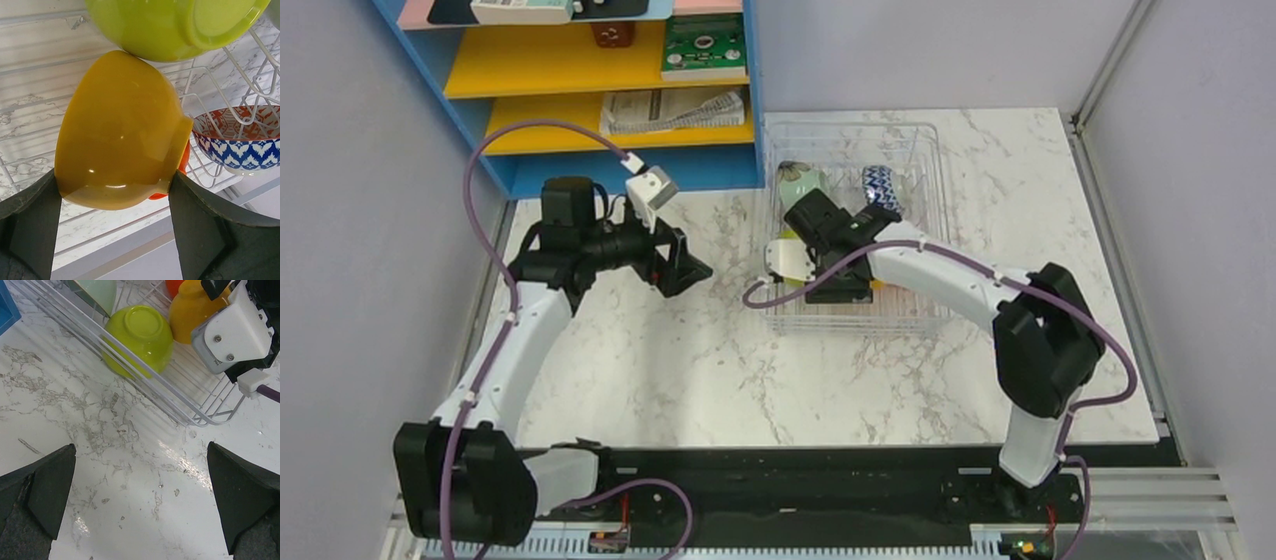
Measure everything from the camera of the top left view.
Measured from the camera, the orange bowl @ (119, 134) is 115 mm away.
Width-wise, the orange bowl @ (119, 134) comes in at 67 mm.
distance from the orange bowl @ (119, 134) to the patterned bowl @ (251, 143) is roughly 140 mm
